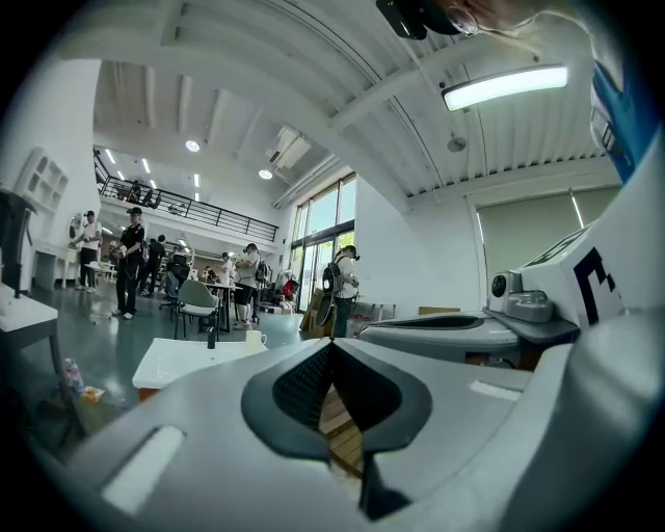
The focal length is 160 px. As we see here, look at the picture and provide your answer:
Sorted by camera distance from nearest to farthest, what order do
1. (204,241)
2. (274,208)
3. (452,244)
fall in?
(452,244) → (204,241) → (274,208)

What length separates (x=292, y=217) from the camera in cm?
645.4

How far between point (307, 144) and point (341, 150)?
3693mm

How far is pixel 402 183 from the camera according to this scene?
7.480ft

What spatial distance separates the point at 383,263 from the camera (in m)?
2.86

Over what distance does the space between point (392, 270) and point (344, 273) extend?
1.07 meters

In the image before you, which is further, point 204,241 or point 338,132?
point 204,241

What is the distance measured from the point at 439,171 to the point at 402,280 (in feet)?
5.94

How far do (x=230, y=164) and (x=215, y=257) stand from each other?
4108 millimetres

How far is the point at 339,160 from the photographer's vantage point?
4.40m

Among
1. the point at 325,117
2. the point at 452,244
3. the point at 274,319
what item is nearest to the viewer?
the point at 325,117

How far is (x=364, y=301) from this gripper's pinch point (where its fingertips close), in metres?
2.59

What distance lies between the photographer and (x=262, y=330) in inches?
102.27

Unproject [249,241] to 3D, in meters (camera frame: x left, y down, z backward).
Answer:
(3.418, -0.827, -6.095)

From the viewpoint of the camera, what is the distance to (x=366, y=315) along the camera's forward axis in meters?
2.54

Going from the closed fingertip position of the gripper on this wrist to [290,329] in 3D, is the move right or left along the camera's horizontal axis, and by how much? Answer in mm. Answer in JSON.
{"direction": "left", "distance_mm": 835}

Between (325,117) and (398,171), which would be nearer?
(325,117)

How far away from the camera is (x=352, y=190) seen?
4.36m

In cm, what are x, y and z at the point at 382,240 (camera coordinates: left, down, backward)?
(-100.2, -40.8, -296.5)

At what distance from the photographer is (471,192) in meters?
1.81

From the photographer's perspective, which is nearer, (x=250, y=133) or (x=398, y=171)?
(x=398, y=171)

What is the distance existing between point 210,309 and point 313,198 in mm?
5327

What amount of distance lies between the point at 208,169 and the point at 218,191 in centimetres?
104.4

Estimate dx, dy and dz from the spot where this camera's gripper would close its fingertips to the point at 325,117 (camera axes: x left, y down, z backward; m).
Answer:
(0.069, -1.546, -1.179)

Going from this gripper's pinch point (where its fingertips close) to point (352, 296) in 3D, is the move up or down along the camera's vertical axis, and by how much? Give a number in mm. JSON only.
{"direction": "down", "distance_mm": 453}

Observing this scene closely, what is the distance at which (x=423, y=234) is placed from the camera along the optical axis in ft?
7.85

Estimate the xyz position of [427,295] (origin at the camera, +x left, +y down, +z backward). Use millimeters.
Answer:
(-1481, 531, -2172)
